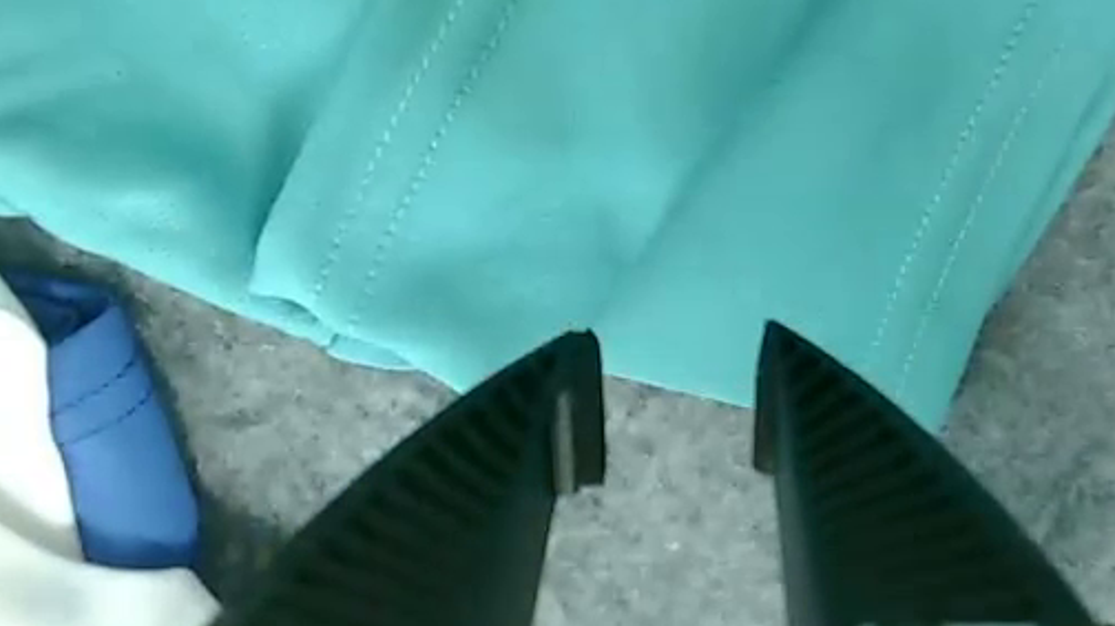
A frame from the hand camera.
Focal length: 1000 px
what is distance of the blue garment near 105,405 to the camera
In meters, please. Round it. It's about 0.17 meters away.
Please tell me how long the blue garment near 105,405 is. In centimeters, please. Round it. About 6 centimeters.
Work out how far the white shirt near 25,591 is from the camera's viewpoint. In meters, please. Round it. Approximately 0.17 meters.
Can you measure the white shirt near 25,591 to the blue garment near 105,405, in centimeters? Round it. 4 centimeters
